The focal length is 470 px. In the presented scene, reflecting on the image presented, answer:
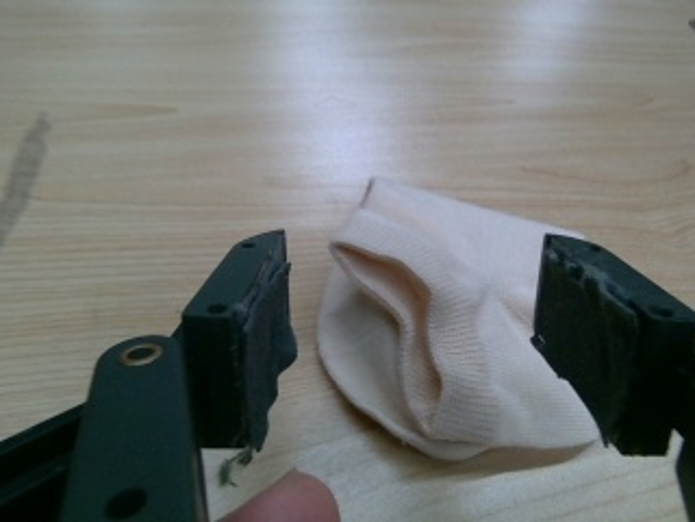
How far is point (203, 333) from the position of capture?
3.09 inches

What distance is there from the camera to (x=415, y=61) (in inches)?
10.66

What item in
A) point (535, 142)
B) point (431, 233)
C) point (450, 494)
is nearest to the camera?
point (450, 494)

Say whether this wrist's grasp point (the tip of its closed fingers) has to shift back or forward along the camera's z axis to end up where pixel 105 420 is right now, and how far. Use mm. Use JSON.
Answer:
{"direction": "back", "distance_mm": 49}

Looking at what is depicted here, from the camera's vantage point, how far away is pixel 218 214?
174mm

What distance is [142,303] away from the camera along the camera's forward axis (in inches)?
5.75

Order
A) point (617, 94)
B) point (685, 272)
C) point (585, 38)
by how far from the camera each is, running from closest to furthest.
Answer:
point (685, 272) → point (617, 94) → point (585, 38)

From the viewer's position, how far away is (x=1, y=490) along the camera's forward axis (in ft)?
0.216

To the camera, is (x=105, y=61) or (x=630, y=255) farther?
(x=105, y=61)

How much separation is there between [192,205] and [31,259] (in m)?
0.053

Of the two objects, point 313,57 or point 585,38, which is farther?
point 585,38

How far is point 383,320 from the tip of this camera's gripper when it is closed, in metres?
0.020

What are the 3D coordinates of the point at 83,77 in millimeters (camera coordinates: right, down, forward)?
(-121, -84, 221)

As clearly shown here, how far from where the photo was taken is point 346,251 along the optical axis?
12.9 centimetres

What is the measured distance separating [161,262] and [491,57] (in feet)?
0.774

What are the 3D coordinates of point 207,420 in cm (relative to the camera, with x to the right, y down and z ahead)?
(-2.4, 2.7, 8.1)

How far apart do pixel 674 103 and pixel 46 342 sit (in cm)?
34.1

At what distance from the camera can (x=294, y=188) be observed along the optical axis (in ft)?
0.617

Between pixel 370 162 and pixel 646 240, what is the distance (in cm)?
12.1

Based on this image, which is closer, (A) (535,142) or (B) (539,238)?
(B) (539,238)

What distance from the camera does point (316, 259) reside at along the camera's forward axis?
165mm

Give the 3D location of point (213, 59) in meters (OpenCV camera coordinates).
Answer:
(-0.068, -0.103, 0.245)

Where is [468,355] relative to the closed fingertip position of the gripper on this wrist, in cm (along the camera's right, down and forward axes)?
(1.7, 1.7, 0.7)

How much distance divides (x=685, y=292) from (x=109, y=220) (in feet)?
0.702

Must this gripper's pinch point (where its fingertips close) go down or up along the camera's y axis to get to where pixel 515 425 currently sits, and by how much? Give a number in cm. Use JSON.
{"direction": "down", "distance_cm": 3.5}

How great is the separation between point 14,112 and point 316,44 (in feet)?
0.500

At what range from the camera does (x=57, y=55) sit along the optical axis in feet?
0.753
